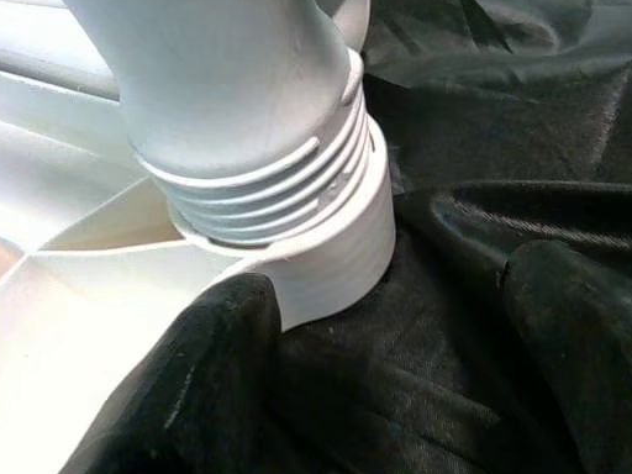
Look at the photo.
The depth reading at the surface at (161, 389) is 6 centimetres.
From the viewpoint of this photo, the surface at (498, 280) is 12 centimetres away.
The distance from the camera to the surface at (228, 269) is 12 centimetres.
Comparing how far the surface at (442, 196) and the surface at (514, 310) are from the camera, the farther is the surface at (442, 196).
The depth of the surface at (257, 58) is 8 centimetres.
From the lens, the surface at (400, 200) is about 15 centimetres away.
